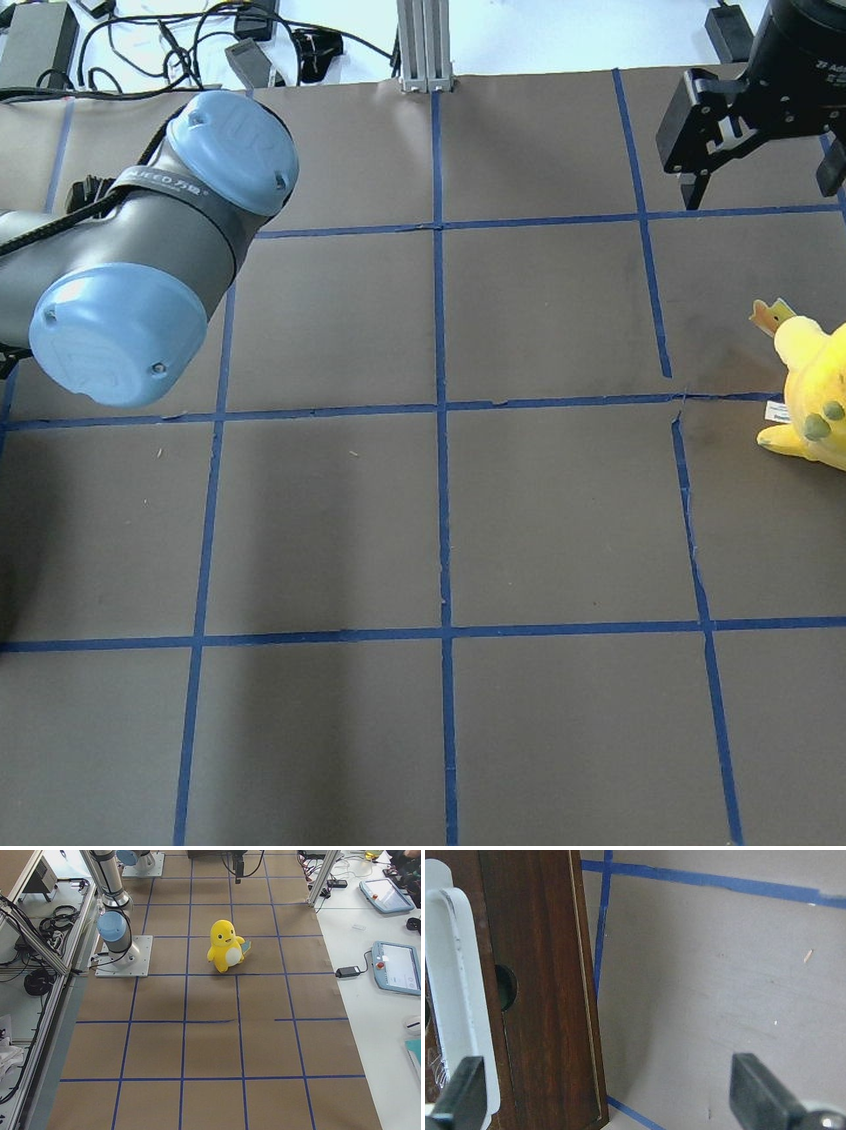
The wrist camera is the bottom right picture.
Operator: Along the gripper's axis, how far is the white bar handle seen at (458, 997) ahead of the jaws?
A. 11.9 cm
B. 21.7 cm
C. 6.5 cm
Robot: A
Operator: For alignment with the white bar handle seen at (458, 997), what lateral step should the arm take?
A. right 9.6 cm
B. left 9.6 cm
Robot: B
